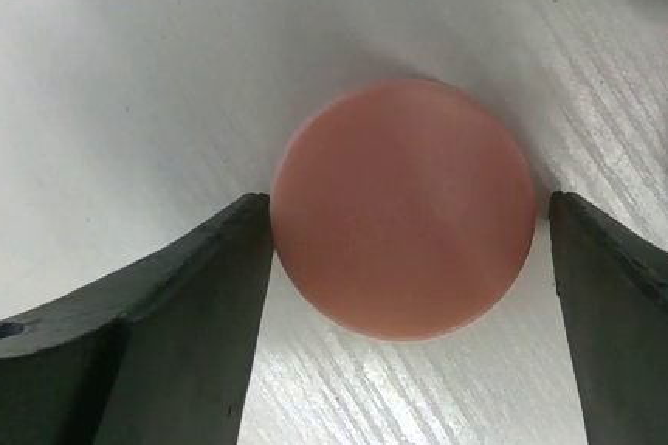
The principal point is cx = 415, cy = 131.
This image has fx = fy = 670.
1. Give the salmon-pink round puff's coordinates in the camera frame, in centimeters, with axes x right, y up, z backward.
(-0.2, -1.5, -13.7)
